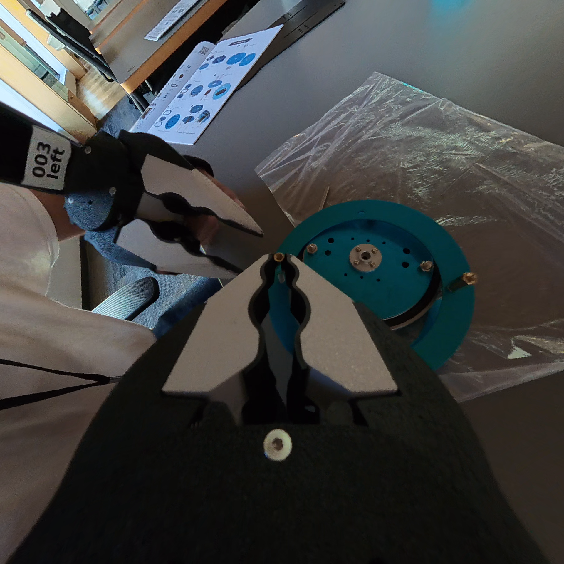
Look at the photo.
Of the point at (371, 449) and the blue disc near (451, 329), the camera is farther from the blue disc near (451, 329).
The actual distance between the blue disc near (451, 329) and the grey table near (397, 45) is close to 338 millimeters.
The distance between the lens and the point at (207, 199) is 155 millimeters.
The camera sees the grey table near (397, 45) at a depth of 276 millimeters.
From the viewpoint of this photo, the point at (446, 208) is 175 millimeters away.
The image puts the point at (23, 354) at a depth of 215 millimeters.
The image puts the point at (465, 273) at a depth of 128 millimeters.
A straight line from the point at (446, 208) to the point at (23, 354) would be 379 millimeters long.
